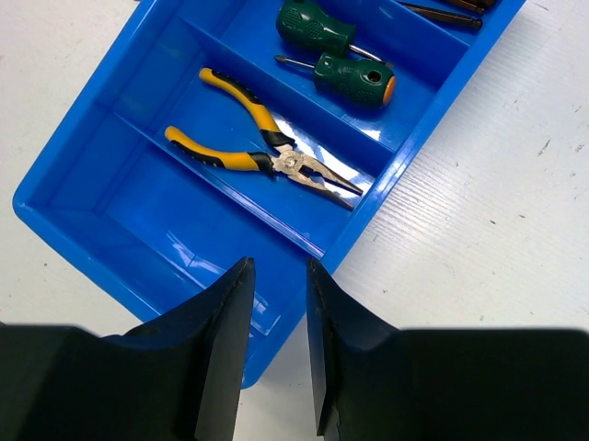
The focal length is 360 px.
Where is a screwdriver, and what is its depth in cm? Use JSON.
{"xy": [363, 80], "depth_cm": 25.4}
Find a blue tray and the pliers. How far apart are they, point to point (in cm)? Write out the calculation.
Blue tray: pixel (152, 222), depth ≈ 30.5 cm
Pliers: pixel (291, 163), depth ≈ 27.9 cm
Difference across the image ≈ 12.7 cm
Depth difference = 30.5 - 27.9 = 2.6 cm
Distance = sqrt(difference across the image^2 + depth difference^2) = sqrt(12.7^2 + 2.6^2) = 13.0 cm
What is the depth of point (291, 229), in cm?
28.8
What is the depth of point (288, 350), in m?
0.288
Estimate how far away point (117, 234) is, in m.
0.293
